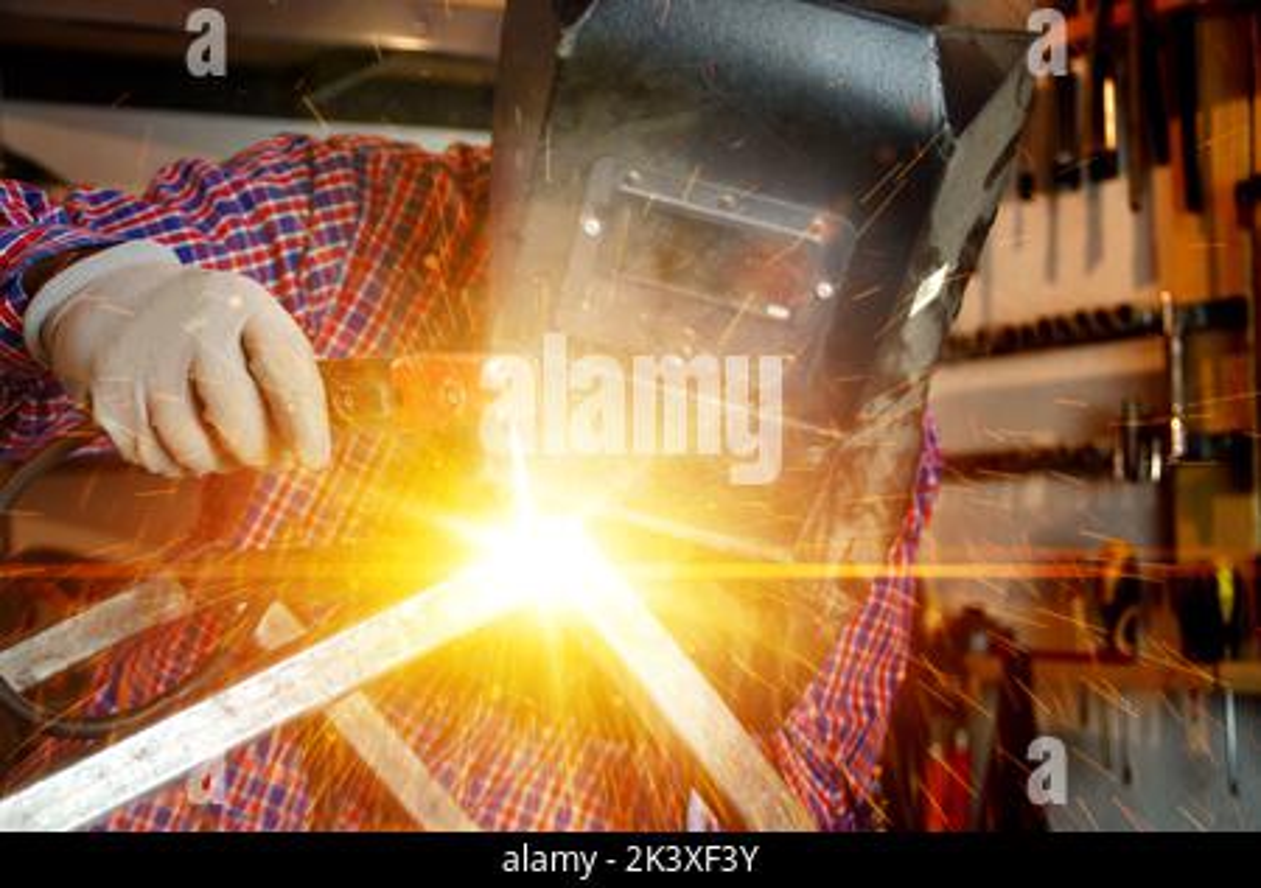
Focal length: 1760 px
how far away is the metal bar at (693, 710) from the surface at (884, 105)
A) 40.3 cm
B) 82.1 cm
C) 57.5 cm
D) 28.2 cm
D)
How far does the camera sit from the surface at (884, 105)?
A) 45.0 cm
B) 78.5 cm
B)
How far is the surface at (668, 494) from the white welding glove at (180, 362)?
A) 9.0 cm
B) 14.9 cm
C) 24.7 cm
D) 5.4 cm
C)
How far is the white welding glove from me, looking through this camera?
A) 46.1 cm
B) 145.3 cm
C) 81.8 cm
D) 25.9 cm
C)
